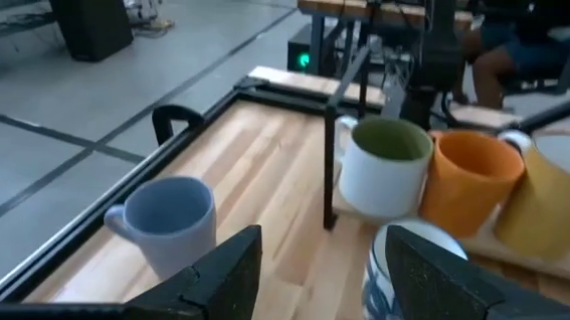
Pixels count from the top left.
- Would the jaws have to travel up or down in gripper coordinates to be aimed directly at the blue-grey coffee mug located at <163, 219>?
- To aim directly at the blue-grey coffee mug located at <163, 219>, the end effector must shift, in its own frame, down.
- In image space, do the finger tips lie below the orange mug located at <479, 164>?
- Yes.
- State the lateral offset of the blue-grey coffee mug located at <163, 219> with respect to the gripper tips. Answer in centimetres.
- 16.2 cm left to line up with the blue-grey coffee mug located at <163, 219>.
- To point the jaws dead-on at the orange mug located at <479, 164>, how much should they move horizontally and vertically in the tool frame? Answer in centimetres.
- The alignment correction needed for the orange mug located at <479, 164> in the gripper's own frame is 19.8 cm right and 5.2 cm down.
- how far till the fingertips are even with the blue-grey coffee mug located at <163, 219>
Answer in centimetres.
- 23.0 cm ahead.
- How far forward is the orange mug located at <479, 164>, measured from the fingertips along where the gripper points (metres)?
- Close to 0.265 m.
